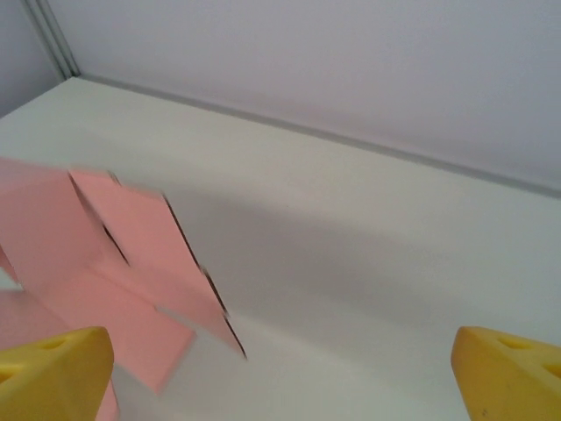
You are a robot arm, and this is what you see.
Prompt: For this image, is the camera closer to point 493,109 or not, when compared with point 75,62? Yes or no?
Response: Yes.

Prompt: How far is point 38,76 from me, looking through this camera?
Response: 72.4 cm.

Prompt: Along the viewing direction, how far away is point 265,198?
Response: 49.4 cm.

Prompt: Which object lies further away from the lens, point 170,121 or point 186,227?
Response: Point 170,121.

